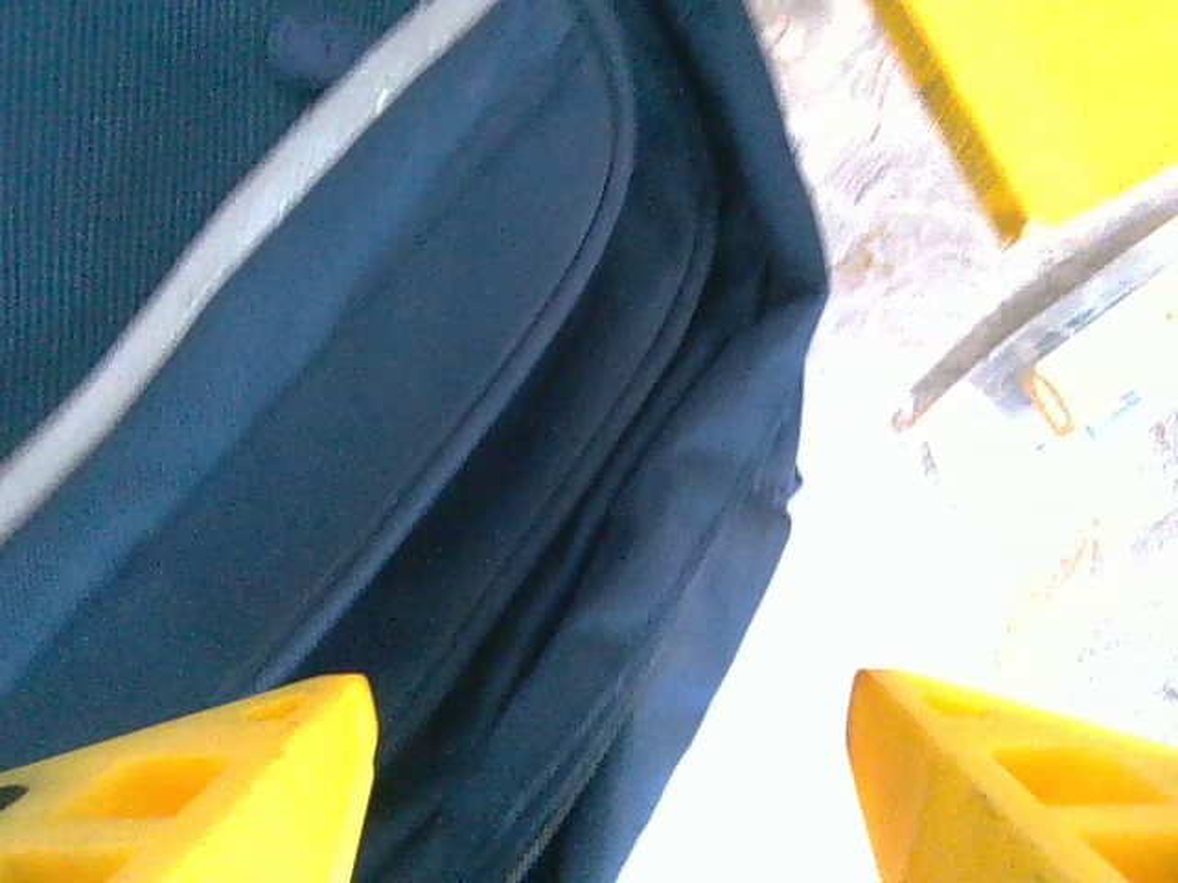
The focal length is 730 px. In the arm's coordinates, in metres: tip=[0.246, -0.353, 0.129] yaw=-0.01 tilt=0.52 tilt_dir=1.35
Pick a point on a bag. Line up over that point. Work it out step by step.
Bag: pixel (402, 368)
Where the gripper would land: (579, 641)
Error right in the image ≈ -0.034 m
Error up in the image ≈ 0.052 m
Image right, in the arm's axes = (cos(yaw), sin(yaw)) = (cos(-0.01), sin(-0.01)) = (1.000, -0.010)
Image up, in the arm's axes = (-sin(yaw), cos(yaw)) = (0.010, 1.000)
Move = error right × image right + error up × image up = -0.034 × (1.000, -0.010) + 0.052 × (0.010, 1.000) = (-0.033, 0.052) m
New position = tip + move = (0.246, -0.353) + (-0.033, 0.052) = (0.213, -0.301) m
Length of the move = √((-0.033)² + 0.052²) = 0.062 m
Lined up already (within 0.02 m)? 0.062 ≥ 0.02, so no
